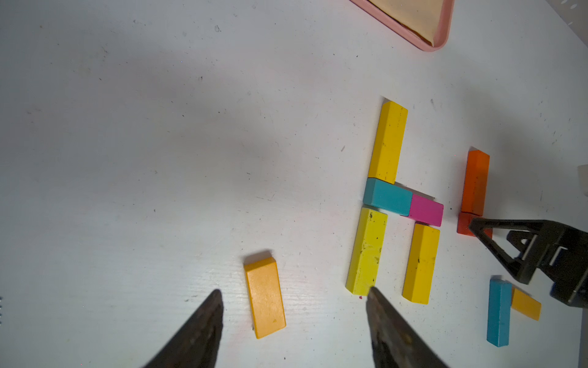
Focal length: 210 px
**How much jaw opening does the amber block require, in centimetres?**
2.8 centimetres

